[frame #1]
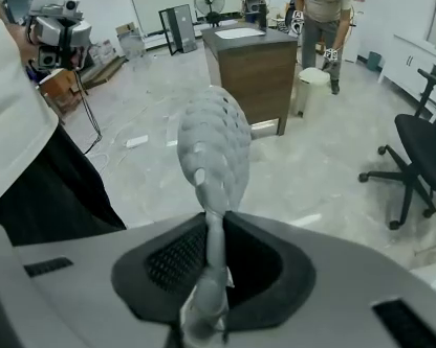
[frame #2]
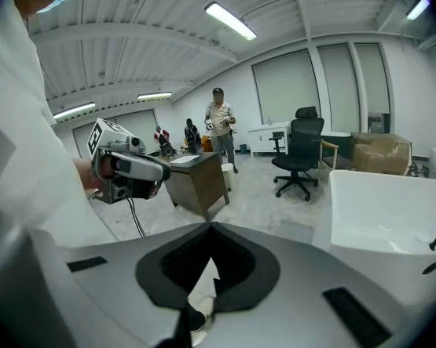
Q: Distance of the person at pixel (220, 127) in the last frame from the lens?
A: 2.07 metres
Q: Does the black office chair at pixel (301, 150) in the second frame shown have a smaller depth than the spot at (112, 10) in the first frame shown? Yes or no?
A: yes
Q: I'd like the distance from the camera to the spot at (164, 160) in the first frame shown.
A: 1.25 metres
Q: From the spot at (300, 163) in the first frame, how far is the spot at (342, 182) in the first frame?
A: 0.32 metres
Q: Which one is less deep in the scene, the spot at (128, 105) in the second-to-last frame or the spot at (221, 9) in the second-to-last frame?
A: the spot at (128, 105) in the second-to-last frame
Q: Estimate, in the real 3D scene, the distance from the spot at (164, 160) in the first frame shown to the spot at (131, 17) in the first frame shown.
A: 4.92 metres
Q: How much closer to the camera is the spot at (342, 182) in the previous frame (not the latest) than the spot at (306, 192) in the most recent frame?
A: 0.37 metres
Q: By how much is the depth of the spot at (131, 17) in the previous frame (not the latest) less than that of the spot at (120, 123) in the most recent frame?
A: 0.88 metres
